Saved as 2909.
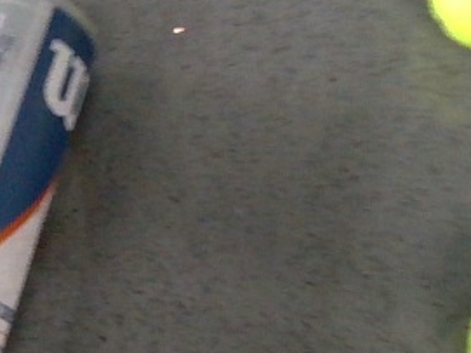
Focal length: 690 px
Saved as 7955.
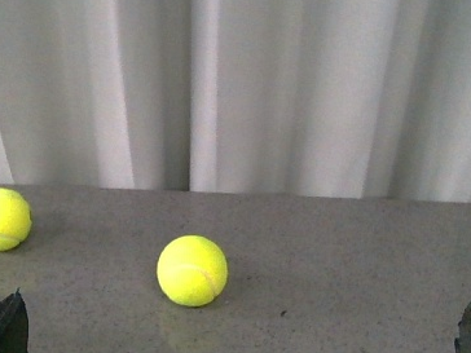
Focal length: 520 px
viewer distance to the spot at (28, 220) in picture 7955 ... 555 millimeters
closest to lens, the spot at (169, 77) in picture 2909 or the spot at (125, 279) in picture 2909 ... The spot at (125, 279) in picture 2909
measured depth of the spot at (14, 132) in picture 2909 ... 288 millimeters
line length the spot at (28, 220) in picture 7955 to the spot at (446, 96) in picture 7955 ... 528 millimeters
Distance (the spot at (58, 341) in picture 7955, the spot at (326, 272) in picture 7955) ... 285 millimeters
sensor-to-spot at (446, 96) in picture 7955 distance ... 669 millimeters
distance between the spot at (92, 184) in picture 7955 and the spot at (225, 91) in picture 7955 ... 243 millimeters
